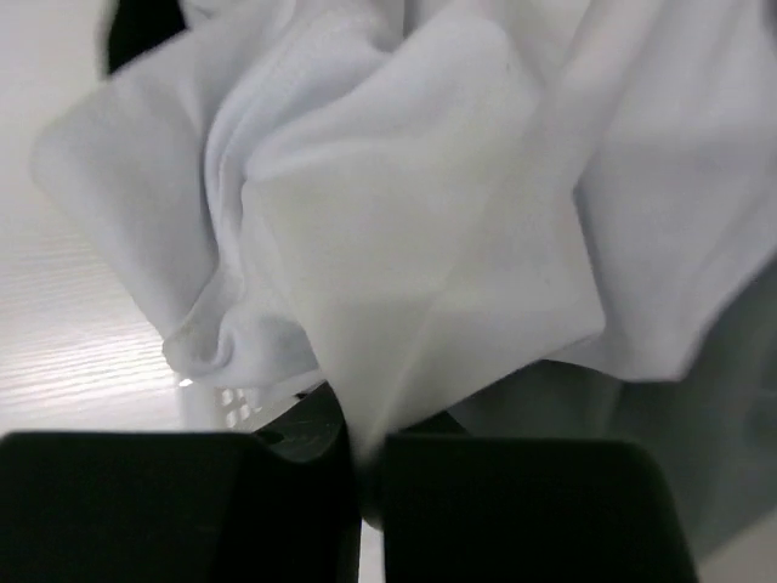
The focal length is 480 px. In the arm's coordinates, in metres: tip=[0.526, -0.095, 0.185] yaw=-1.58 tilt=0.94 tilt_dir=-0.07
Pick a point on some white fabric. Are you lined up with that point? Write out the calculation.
White fabric: pixel (298, 176)
Spot straight below the gripper: (369, 333)
Error right in the picture ~ -0.023 m
Error up in the picture ~ 0.046 m
Picture right, in the arm's axes = (cos(yaw), sin(yaw)) = (cos(-1.58), sin(-1.58)) = (-0.009, -1.000)
Picture up, in the arm's axes = (-sin(yaw), cos(yaw)) = (1.000, -0.009)
Move = error right * picture right + error up * picture up = -0.023 * (-0.009, -1.000) + 0.046 * (1.000, -0.009) = (0.046, 0.023) m
Target = tip + move = (0.526, -0.095) + (0.046, 0.023) = (0.572, -0.072) m
Length of the move = sqrt(0.046**2 + 0.023**2) = 0.051 m
Lined up (within 0.02 m)? 0.051 >= 0.02, so no
